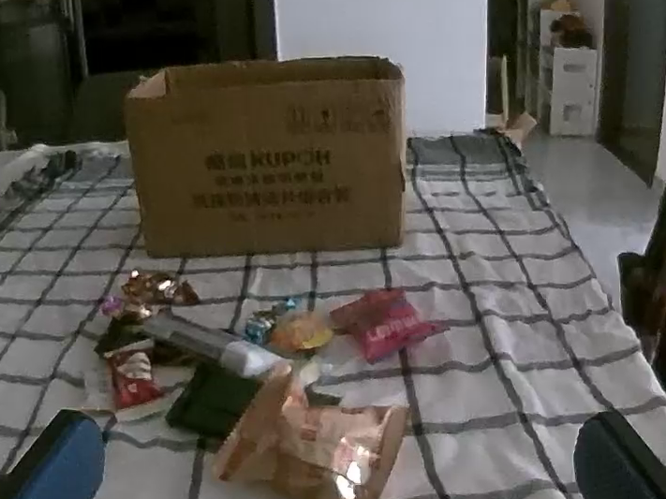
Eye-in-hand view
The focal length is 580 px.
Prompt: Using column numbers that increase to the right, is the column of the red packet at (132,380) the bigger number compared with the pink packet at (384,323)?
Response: no

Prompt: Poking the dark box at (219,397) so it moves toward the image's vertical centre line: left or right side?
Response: left

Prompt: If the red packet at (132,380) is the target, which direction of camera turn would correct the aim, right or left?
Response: left

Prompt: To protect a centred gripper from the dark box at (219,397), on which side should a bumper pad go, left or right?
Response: left

